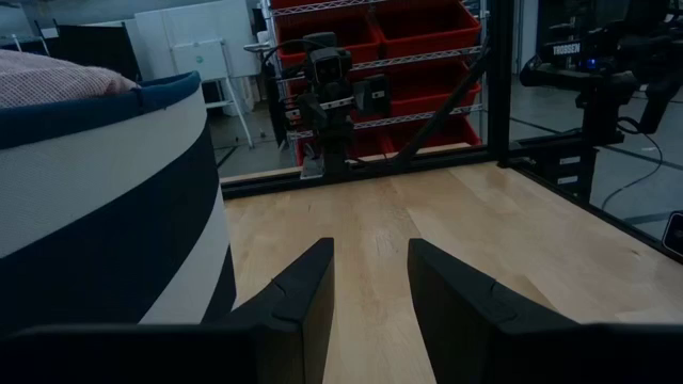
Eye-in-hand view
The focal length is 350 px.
The along-axis distance from the fingertips to the pink garment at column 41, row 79 works out to 2.0cm.
To be aimed dead at the pink garment, I should move in my camera view up.
To reach the pink garment, the hand has to go left.
